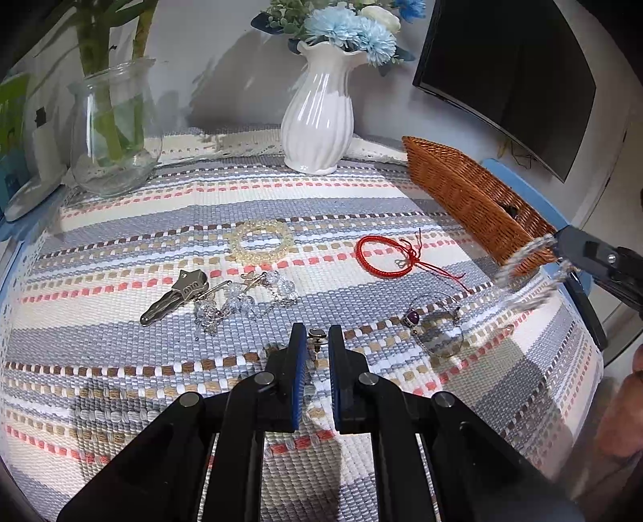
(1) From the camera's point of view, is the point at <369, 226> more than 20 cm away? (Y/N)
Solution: Y.
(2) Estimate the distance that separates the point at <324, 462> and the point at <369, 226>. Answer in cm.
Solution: 21.2
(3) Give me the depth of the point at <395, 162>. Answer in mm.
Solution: 395
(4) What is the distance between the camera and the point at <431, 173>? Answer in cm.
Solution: 31.1
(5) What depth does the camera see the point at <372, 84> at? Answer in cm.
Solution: 36.5
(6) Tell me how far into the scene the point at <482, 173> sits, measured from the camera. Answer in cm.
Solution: 37.0
